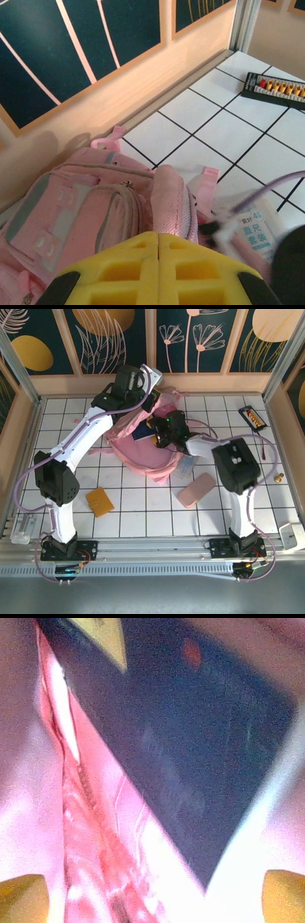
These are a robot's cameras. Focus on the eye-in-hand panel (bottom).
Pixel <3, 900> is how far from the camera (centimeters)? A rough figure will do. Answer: Roughly 7 cm from the viewpoint.
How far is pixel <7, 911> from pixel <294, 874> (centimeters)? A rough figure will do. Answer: My estimate is 7 cm.
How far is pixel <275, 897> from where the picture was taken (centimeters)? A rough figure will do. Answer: Pixel <275, 897> sits about 9 cm away.
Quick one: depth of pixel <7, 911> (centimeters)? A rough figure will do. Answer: Somewhere near 7 cm.
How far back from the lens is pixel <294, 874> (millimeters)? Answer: Close to 84 mm.
